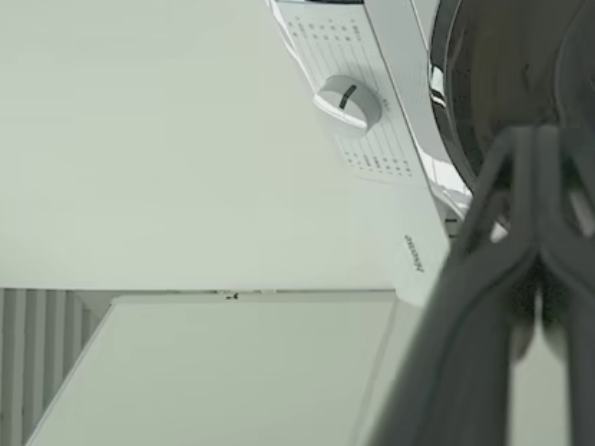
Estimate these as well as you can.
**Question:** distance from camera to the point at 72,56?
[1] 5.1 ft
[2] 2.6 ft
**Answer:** [1] 5.1 ft

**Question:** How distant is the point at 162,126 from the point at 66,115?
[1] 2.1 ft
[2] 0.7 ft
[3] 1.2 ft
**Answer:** [2] 0.7 ft

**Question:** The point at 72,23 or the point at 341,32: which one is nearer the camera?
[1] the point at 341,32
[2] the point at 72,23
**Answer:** [1] the point at 341,32

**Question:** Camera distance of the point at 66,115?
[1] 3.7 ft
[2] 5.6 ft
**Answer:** [2] 5.6 ft

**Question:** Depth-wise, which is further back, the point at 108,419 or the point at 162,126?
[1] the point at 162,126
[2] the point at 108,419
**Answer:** [2] the point at 108,419

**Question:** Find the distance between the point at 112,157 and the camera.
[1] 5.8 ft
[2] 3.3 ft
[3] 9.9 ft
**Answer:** [1] 5.8 ft

